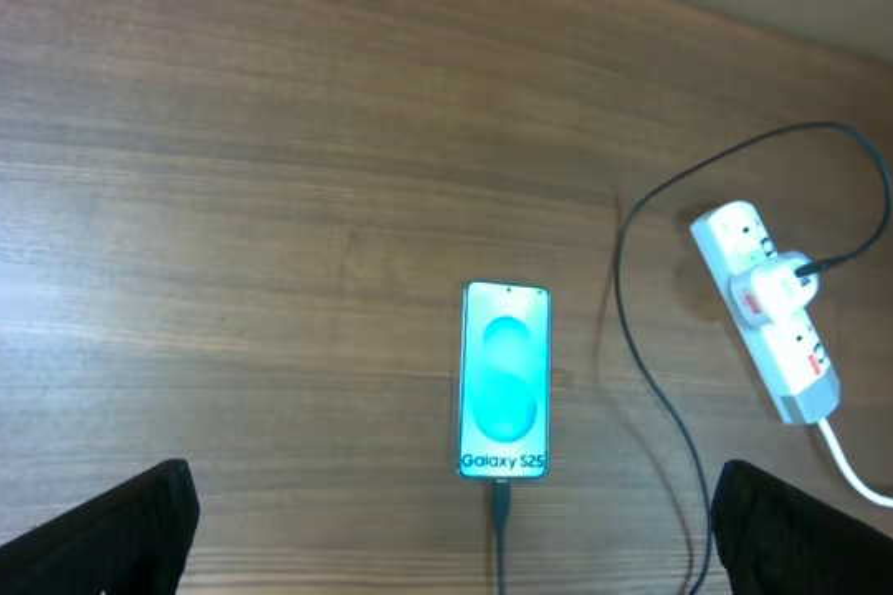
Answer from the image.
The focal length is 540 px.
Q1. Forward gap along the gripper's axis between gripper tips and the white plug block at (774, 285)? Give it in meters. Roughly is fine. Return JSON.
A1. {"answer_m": 0.33}

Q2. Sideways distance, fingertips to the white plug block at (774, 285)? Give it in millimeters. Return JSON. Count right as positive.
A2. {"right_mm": 258}

